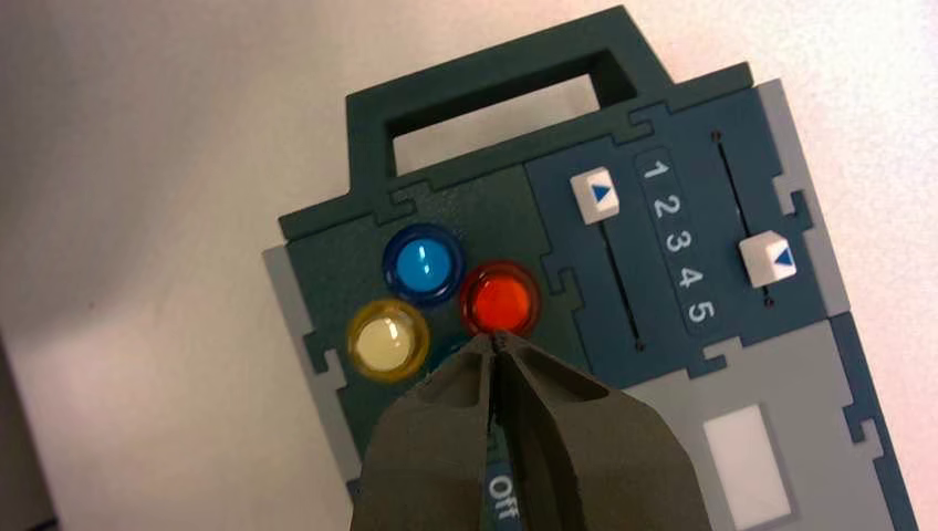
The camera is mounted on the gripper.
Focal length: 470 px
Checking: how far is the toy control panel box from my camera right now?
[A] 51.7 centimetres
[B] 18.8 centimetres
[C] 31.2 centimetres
B
